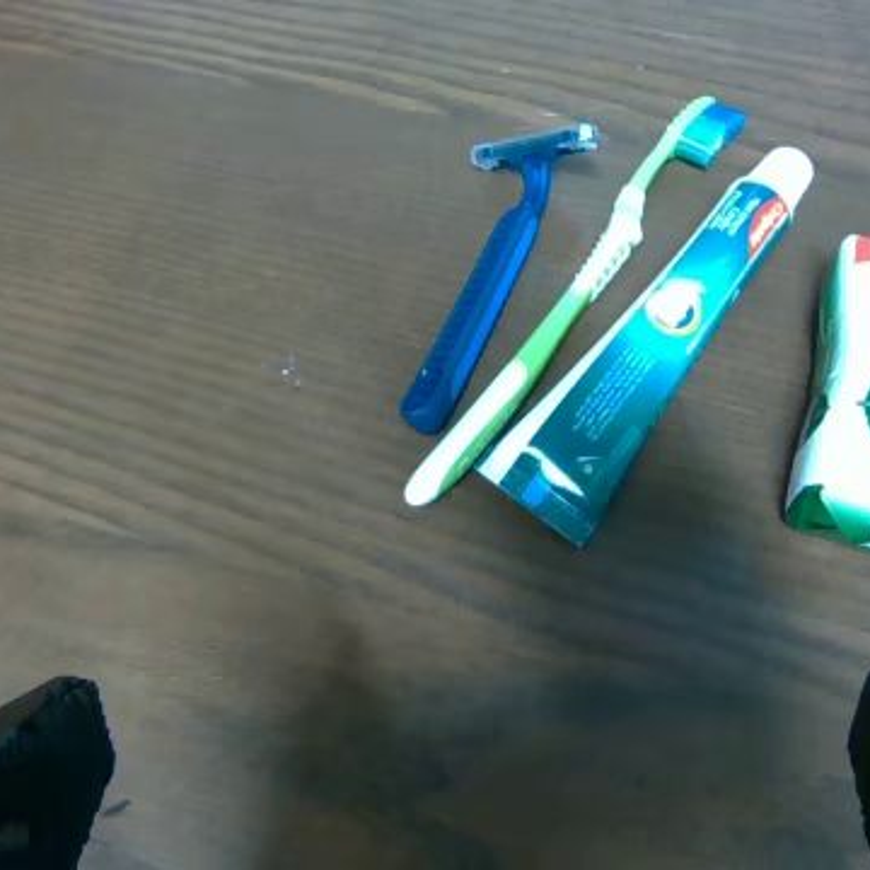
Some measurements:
Identify whether the toothpaste tube located at (559, 460) is left or right of the gripper in the image. Right.
Follow the gripper's pointing line: does it get within 31 millimetres of the blue razor located at (528, 153)? Reply YES or NO. NO.
Left or right: which way must the jaws travel to line up with the green-and-white toothbrush located at (704, 129)? Right.
Need the vertical delta between the gripper's pointing axis and the green-and-white toothbrush located at (704, 129) in gripper coordinates. Use millimetres. 49 millimetres up.
how far do I still have to push forward to be even with the blue razor located at (528, 153)
Use millimetres. 215 millimetres.
If we only count the gripper's forward direction, how far is the toothpaste tube located at (559, 460) from the fingertips? Use millimetres. 105 millimetres.
Determine the axial distance between the fingertips and the green-and-white toothbrush located at (704, 129). Use millimetres. 216 millimetres.
